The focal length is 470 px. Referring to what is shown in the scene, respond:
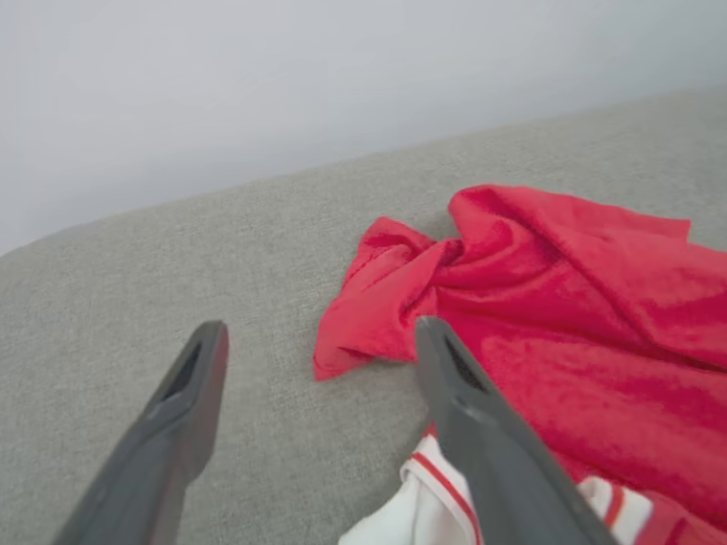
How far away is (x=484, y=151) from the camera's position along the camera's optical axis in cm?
41.5

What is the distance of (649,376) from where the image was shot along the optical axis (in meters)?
0.240

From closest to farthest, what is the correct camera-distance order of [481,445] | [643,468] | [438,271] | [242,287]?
[481,445], [643,468], [438,271], [242,287]

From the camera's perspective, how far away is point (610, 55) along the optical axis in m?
0.527

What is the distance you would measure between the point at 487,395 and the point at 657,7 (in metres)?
0.591

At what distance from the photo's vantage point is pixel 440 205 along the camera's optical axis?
14.49 inches

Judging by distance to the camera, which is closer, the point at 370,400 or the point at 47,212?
the point at 370,400

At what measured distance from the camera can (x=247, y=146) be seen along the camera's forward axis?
1.572 feet

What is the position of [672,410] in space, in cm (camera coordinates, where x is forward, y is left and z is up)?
(23.5, -14.8, -6.6)

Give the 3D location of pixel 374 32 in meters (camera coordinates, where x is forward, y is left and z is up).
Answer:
(0.432, -0.011, 0.223)

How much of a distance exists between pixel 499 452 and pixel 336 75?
1.448ft

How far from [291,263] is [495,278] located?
14.6 cm

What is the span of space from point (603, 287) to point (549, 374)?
51 mm

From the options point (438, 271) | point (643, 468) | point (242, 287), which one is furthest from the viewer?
point (242, 287)

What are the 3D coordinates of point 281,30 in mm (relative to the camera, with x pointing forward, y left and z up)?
(406, 73, 215)

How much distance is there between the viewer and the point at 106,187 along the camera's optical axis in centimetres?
46.9

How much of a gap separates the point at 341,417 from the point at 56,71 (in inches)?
14.80

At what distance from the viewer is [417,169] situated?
40.6cm

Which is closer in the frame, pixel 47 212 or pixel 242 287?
pixel 242 287

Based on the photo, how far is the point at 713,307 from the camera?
0.797 feet

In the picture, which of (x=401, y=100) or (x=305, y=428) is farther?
(x=401, y=100)

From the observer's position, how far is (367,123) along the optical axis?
0.501 metres

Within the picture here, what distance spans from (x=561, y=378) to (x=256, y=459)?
162 mm
